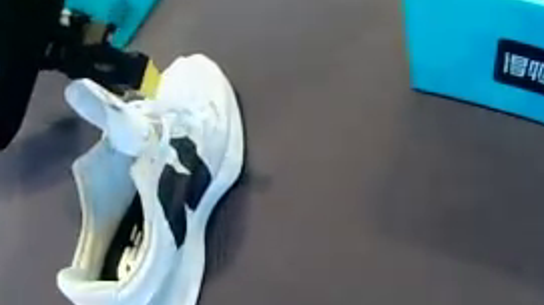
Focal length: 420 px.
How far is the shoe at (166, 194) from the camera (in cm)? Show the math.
Physical size ≈ 13.3 cm
Edge pixels: (79, 190), (222, 197)
Apparent size = √((222 − 79)² + (197 − 190)²) = 143 px
Depth = focal length × physical size ÷ apparent size = 420 × 13.3 ÷ 143 = 39.1 cm
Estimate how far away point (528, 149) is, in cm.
30.2
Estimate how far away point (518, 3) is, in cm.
20.9
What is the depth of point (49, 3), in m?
0.226
